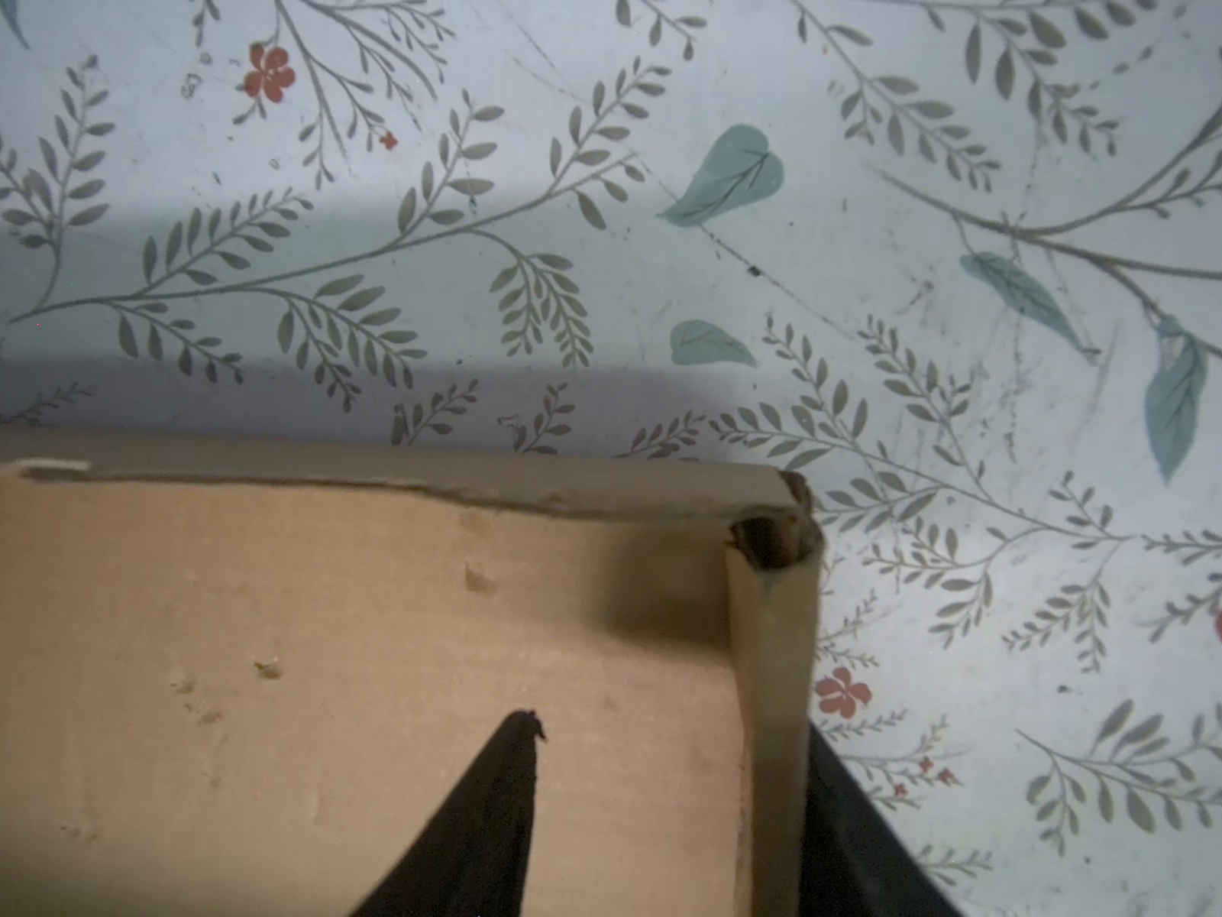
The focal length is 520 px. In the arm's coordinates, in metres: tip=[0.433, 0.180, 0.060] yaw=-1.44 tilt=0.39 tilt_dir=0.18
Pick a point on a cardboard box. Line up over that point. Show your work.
Cardboard box: pixel (253, 628)
Going straight down, the gripper lands at: (653, 646)
Gap right in the picture ≈ -0.103 m
Gap up in the picture ≈ 0.004 m
Picture right, in the arm's axes = (cos(yaw), sin(yaw)) = (cos(-1.44), sin(-1.44)) = (0.130, -0.991)
Picture up, in the arm's axes = (-sin(yaw), cos(yaw)) = (0.991, 0.130)
Move = gap right × picture right + gap up × picture up = -0.103 × (0.130, -0.991) + 0.004 × (0.991, 0.130) = (-0.009, 0.103) m
Goal = tip + move = (0.433, 0.180) + (-0.009, 0.103) = (0.424, 0.283) m
Length of the move = √((-0.009)² + 0.103²) = 0.103 m
Lined up before the move (within 0.02 m)? 0.103 ≥ 0.02, so no
